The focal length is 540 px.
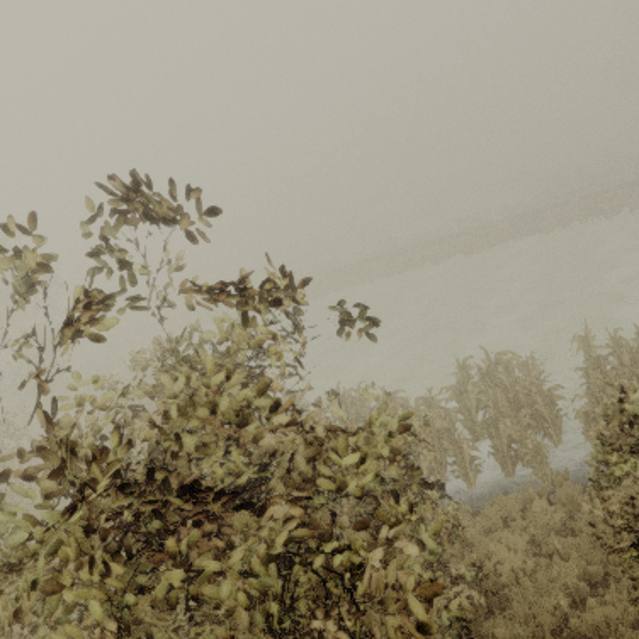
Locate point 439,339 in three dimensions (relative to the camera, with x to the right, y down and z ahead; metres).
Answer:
(5.33, 0.85, 24.27)

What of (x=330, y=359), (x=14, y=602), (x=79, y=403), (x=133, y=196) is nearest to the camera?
(x=14, y=602)

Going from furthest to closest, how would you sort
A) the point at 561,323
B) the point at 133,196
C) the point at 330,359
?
the point at 330,359, the point at 561,323, the point at 133,196

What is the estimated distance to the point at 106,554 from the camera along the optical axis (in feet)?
11.9

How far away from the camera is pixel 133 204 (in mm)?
3783

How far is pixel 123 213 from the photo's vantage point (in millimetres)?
3824

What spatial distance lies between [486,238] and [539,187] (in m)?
20.7

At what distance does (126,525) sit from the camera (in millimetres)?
3318

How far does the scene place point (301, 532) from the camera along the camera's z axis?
2.89 metres

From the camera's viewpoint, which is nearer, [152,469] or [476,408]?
[152,469]

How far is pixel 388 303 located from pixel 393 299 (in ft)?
1.96

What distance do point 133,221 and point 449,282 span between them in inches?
1236

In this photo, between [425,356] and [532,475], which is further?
[425,356]

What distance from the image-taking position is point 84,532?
2.97 m

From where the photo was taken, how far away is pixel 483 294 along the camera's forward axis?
2860cm

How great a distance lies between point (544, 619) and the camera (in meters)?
7.75

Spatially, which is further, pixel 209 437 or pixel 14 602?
pixel 209 437

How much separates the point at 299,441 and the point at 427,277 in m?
33.9

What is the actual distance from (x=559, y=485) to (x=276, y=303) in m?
9.57
